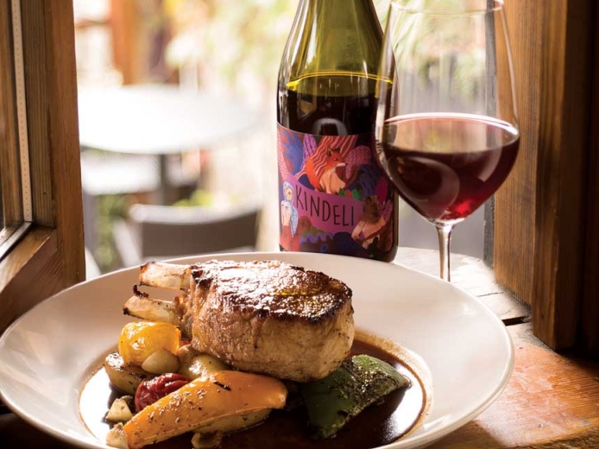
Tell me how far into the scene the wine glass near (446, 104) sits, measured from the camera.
97.2 centimetres
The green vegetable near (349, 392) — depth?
86.9 centimetres
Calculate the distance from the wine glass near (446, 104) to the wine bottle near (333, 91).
15.0 centimetres
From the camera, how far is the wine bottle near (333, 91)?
110.8 centimetres
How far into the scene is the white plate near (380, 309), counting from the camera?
96.9 centimetres
